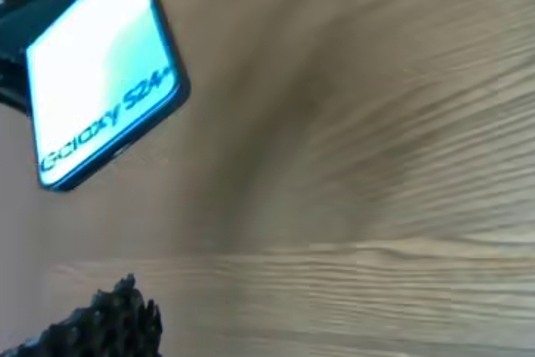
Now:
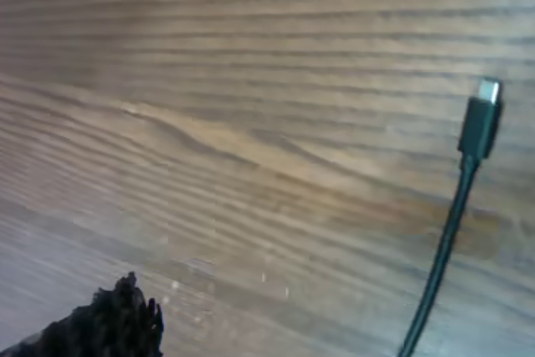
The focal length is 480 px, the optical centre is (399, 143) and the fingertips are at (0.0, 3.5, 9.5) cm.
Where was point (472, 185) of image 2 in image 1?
out of view
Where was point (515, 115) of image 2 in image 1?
out of view
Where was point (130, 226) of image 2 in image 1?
[366, 323]
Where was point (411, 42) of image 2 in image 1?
[516, 160]
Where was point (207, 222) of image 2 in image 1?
[417, 304]
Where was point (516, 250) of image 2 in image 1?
out of view
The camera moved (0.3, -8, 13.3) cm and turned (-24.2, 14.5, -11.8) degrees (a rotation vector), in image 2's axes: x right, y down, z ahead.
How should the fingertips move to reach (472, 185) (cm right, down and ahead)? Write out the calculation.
Match in image 1: out of view, so can't triangulate
Depth by eye ≈ 17.8 cm
Right of the camera = (x - centre x) × depth / focal length = (472 - 399) × 17.8 / 480 = 2.7 cm
Down from the camera = (y - centre y) × depth / focal length = (185 - 143) × 17.8 / 480 = 1.6 cm
Offset = (right, down, depth) - fingertips = (2.7, 1.6, 17.8) - (0.0, 3.5, 9.5) = (2.7, -1.9, 8.3) cm
Is that point where the fingertips would close? no
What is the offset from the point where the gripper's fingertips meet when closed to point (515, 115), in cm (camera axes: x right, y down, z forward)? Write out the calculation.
Match in image 1: out of view, so can't triangulate
Depth by eye ≈ 17.1 cm
Right of the camera = (x - centre x) × depth / focal length = (515 - 399) × 17.1 / 480 = 4.1 cm
Down from the camera = (y - centre y) × depth / focal length = (115 - 143) × 17.1 / 480 = -1.0 cm
Offset = (right, down, depth) - fingertips = (4.1, -1.0, 17.1) - (0.0, 3.5, 9.5) = (4.1, -4.5, 7.6) cm
Is that point where the fingertips would close? no
